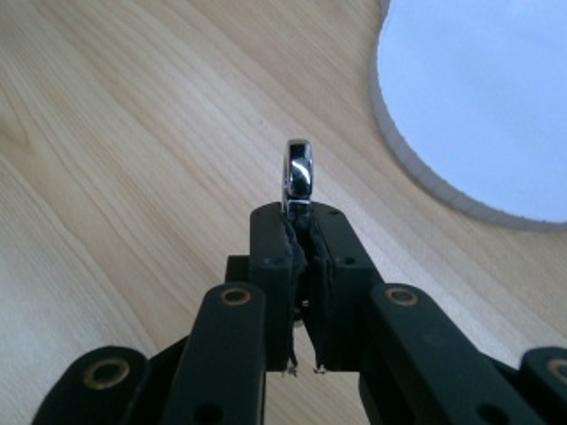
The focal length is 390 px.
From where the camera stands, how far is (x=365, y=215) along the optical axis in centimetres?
20.4

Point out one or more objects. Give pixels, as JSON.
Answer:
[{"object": "shiny chrome ring", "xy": [296, 174]}]

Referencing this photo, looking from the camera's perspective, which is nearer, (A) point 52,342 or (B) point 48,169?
(A) point 52,342

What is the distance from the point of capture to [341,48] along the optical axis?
23.1 cm

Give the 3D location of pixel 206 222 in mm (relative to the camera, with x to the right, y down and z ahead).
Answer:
(-40, 5, 199)

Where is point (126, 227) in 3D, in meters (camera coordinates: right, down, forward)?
(-0.082, 0.008, 0.196)

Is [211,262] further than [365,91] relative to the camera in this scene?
No

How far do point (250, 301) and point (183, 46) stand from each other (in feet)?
0.66

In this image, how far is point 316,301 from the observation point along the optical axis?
86mm

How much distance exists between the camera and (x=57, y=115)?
211 mm

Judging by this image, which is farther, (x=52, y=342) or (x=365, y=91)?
(x=365, y=91)

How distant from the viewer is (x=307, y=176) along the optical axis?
0.335 feet

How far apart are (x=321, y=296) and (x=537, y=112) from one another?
0.20 meters

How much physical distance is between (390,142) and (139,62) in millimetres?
153

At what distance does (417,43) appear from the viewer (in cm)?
22.0

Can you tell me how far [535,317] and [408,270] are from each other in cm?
6.5

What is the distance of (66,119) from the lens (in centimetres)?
21.1

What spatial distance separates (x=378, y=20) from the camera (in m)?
0.24
